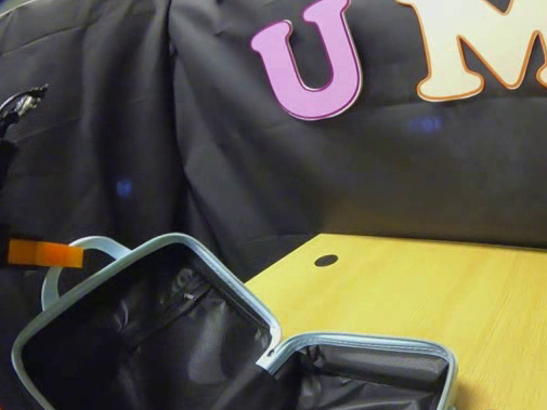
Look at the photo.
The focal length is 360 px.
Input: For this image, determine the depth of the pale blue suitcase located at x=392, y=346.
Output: That's 335 millimetres.
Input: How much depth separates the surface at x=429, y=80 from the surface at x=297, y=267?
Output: The surface at x=297, y=267 is farther by 209 millimetres.
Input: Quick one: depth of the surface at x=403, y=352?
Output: Around 323 millimetres.
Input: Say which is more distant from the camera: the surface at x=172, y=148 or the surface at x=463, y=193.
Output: The farther one is the surface at x=172, y=148.
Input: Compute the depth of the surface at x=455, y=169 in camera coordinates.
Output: It's 603 millimetres away.
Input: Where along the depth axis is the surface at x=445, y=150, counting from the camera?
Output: About 604 millimetres from the camera.
